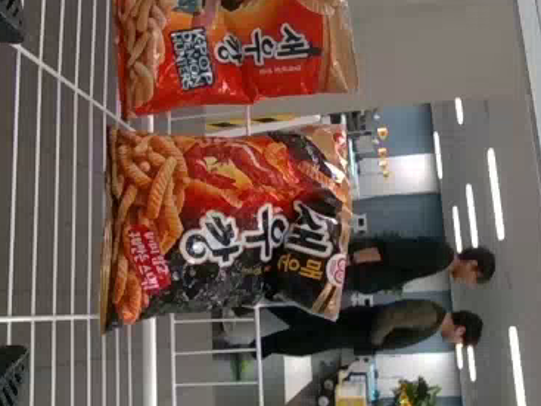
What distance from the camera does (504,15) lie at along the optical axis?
1.622m

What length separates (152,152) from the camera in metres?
0.449

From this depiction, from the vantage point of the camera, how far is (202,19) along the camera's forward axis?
491mm

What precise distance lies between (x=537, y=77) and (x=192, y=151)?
11.50 inches

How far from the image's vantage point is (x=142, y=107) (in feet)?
1.620

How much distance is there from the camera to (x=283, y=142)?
0.471m

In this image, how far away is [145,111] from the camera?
0.499 metres

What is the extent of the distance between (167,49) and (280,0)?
10.3 centimetres

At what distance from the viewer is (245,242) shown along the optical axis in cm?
44.0

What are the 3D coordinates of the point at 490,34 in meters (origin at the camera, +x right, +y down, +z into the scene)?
(0.649, -0.500, 1.716)

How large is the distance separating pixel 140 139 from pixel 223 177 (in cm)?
7.7

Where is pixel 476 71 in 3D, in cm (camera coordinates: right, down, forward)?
(69.1, -44.2, 194.8)

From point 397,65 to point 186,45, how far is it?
4.917 ft

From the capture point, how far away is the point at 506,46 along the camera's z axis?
1790 millimetres

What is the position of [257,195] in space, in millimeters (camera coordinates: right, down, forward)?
(-10, -6, 441)

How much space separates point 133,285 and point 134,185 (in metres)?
0.076

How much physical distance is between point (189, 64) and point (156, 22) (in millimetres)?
43

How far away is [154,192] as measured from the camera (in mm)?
435
